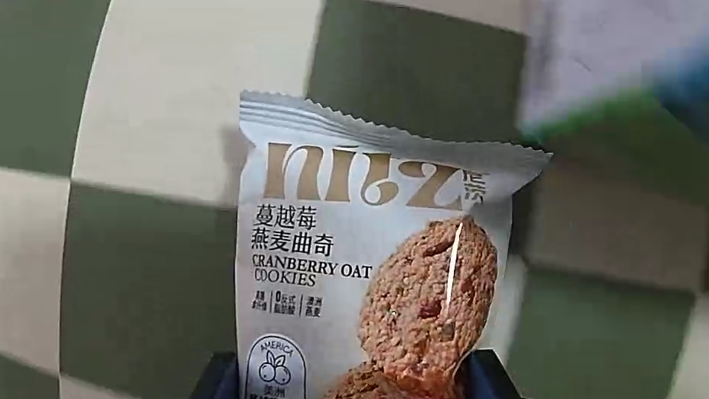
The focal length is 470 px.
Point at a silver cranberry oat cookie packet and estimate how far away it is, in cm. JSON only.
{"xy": [372, 249], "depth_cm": 10.2}
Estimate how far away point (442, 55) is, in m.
0.139
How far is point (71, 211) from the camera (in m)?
0.142
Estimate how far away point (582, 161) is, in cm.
13.5
